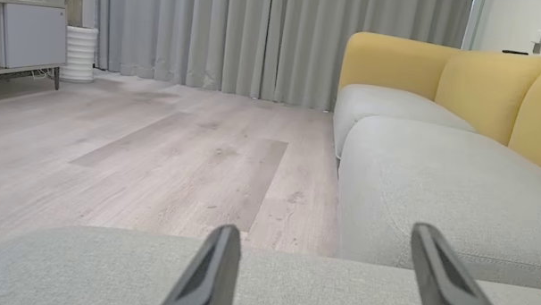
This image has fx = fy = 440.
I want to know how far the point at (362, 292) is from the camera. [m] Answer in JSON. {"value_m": 0.376}
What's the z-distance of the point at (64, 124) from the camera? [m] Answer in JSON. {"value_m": 2.160}
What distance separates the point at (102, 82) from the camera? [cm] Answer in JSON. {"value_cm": 330.0}
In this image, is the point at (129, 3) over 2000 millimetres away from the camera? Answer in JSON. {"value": true}
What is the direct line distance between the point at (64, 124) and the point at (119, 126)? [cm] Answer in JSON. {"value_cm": 23.5}
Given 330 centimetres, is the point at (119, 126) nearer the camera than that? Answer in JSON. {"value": true}
